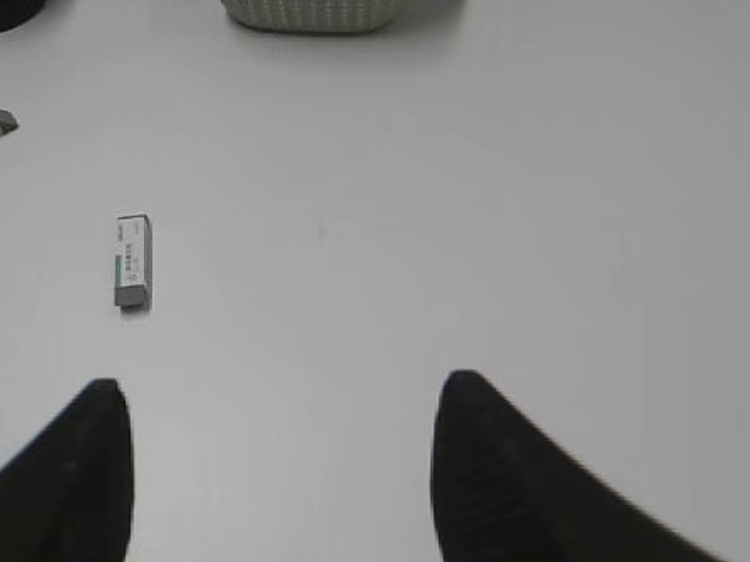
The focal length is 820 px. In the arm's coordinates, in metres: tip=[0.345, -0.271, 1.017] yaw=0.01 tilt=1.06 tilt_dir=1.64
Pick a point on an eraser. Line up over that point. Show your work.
Eraser: at (134, 228)
Going straight down, the gripper lands: below the picture
Offset right in the picture ≈ -0.096 m
Offset up in the picture ≈ 0.223 m
Picture right, in the arm's axes = (cos(yaw), sin(yaw)) = (cos(0.01), sin(0.01)) = (1.000, 0.010)
Picture up, in the arm's axes = (-sin(yaw), cos(yaw)) = (-0.010, 1.000)
Move = offset right * picture right + offset up * picture up = -0.096 * (1.000, 0.010) + 0.223 * (-0.010, 1.000) = (-0.098, 0.222) m
Goal = tip + move = (0.345, -0.271) + (-0.098, 0.222) = (0.247, -0.049) m
Distance to move = sqrt((-0.098)^2 + 0.222^2) = 0.243 m
Lined up before moving (within 0.02 m)? 0.243 >= 0.02, so no
